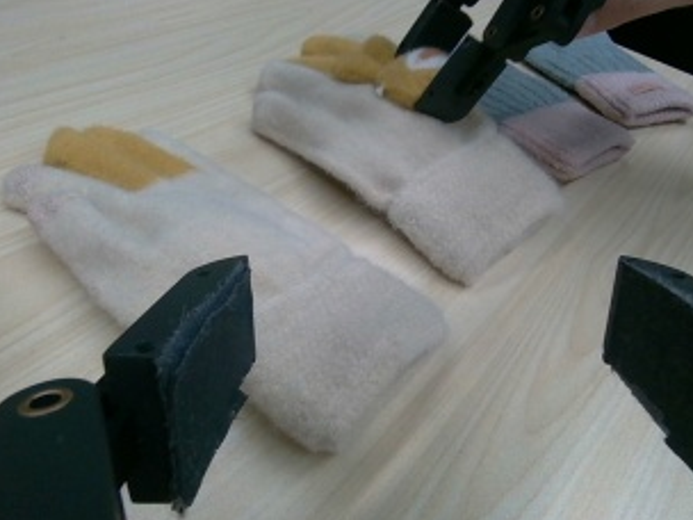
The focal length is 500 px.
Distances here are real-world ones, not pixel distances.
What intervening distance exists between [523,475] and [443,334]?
53mm

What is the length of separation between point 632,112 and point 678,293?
0.951 feet

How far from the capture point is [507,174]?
23.4 cm

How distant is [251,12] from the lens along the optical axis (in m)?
0.389

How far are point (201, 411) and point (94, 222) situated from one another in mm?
149

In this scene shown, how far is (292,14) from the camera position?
1.290 ft

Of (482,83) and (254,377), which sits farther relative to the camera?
(482,83)

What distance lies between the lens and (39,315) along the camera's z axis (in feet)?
0.607

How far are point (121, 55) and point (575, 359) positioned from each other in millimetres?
316

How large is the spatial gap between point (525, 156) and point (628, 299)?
17.4 cm

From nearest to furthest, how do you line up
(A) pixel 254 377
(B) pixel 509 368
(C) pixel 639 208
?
(A) pixel 254 377, (B) pixel 509 368, (C) pixel 639 208

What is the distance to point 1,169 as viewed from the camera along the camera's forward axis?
0.237 m

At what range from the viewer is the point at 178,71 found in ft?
1.035

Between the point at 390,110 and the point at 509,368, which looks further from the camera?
the point at 390,110

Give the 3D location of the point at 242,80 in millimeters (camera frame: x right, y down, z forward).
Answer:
(-65, -113, 315)

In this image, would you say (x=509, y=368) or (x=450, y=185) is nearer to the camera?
(x=509, y=368)

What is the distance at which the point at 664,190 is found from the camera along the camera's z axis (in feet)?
0.909

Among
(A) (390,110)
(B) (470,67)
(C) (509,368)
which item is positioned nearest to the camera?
(C) (509,368)

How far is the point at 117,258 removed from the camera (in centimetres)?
18.9

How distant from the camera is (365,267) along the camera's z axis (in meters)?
0.190

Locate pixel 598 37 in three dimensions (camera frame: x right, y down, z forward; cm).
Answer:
(21.9, -19.3, 40.7)

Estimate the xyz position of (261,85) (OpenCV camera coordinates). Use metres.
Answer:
(-0.048, -0.098, 0.281)

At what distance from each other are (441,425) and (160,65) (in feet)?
0.915
